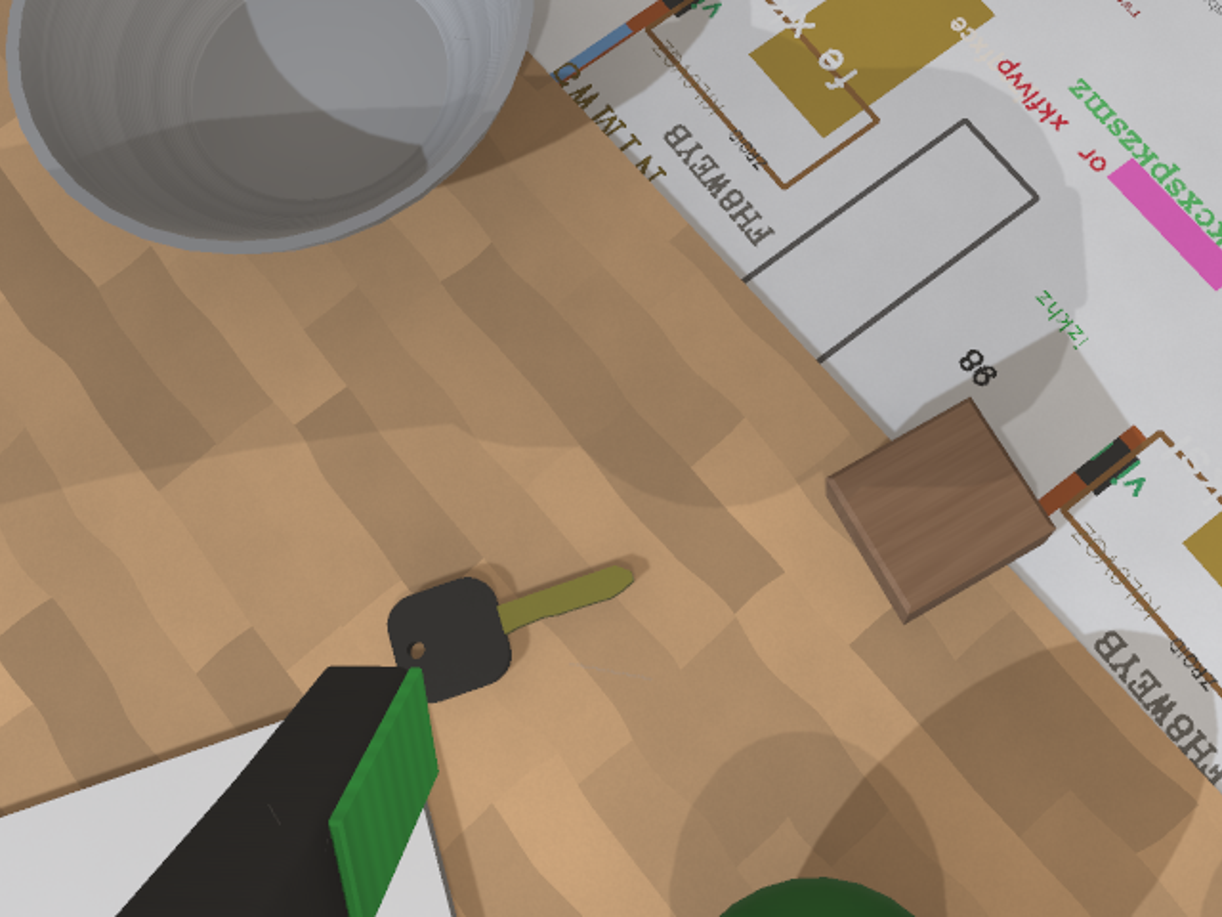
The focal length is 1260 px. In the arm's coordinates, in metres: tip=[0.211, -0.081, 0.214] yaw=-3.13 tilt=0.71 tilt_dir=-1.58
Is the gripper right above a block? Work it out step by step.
Block: at (938, 509)
Where the gripper would land if it went straight down: (829, 767)
Gap right in the picture ≈ 0.023 m
Gap up in the picture ≈ 0.053 m
Picture right, in the arm's axes = (cos(yaw), sin(yaw)) = (cos(-3.13), sin(-3.13)) = (-1.000, -0.012)
Picture up, in the arm's axes = (-sin(yaw), cos(yaw)) = (0.012, -1.000)
Move = gap right × picture right + gap up × picture up = 0.023 × (-1.000, -0.012) + 0.053 × (0.012, -1.000) = (-0.022, -0.053) m
Target = tip + move = (0.211, -0.081) + (-0.022, -0.053) = (0.189, -0.134) m
Length of the move = √((-0.022)² + (-0.053)²) = 0.057 m
Lined up (within 0.02 m)? 0.057 ≥ 0.02, so no
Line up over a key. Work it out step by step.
Key: at (482, 627)
Where the gripper would land if it went straight down: (829, 767)
Gap right in the picture ≈ -0.077 m
Gap up in the picture ≈ 0.030 m
Picture right, in the arm's axes = (cos(yaw), sin(yaw)) = (cos(-3.13), sin(-3.13)) = (-1.000, -0.012)
Picture up, in the arm's axes = (-sin(yaw), cos(yaw)) = (0.012, -1.000)
Move = gap right × picture right + gap up × picture up = -0.077 × (-1.000, -0.012) + 0.030 × (0.012, -1.000) = (0.077, -0.029) m
Target = tip + move = (0.211, -0.081) + (0.077, -0.029) = (0.288, -0.110) m
Length of the move = √(0.077² + (-0.029)²) = 0.082 m
Lined up before the move (within 0.02 m)? 0.082 ≥ 0.02, so no
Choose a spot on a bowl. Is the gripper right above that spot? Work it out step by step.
Bowl: at (258, 109)
Where the gripper would land if it went straight down: (829, 767)
Gap right in the picture ≈ -0.142 m
Gap up in the picture ≈ 0.159 m
Picture right, in the arm's axes = (cos(yaw), sin(yaw)) = (cos(-3.13), sin(-3.13)) = (-1.000, -0.012)
Picture up, in the arm's axes = (-sin(yaw), cos(yaw)) = (0.012, -1.000)
Move = gap right × picture right + gap up × picture up = -0.142 × (-1.000, -0.012) + 0.159 × (0.012, -1.000) = (0.144, -0.157) m
Target = tip + move = (0.211, -0.081) + (0.144, -0.157) = (0.355, -0.238) m
Length of the move = √(0.144² + (-0.157)²) = 0.213 m
Lined up (within 0.02 m)? 0.213 ≥ 0.02, so no
